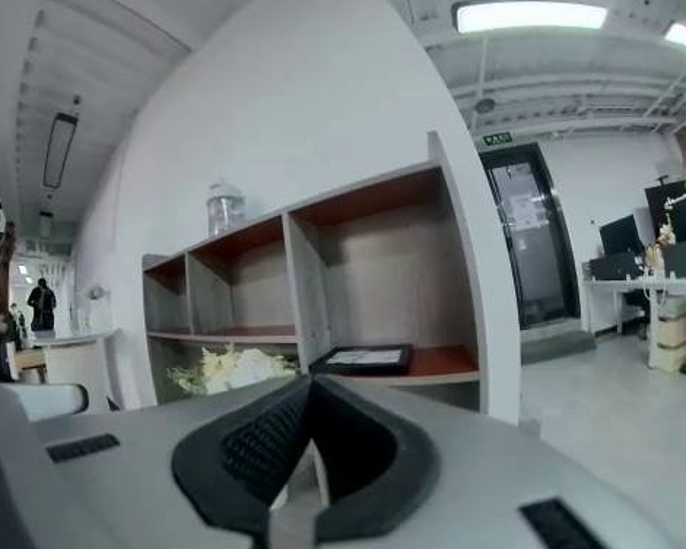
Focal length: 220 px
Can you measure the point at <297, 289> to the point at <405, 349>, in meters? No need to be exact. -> Looks like 0.21 m.
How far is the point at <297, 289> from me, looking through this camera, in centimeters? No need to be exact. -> Maybe 34 cm.
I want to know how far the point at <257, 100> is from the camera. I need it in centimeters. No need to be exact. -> That's 57 cm.
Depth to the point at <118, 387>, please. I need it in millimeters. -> The camera is 1022 mm from the point at <118, 387>.
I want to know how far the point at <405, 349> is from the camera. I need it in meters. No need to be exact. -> Estimated at 0.37 m.
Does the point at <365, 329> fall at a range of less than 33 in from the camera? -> Yes
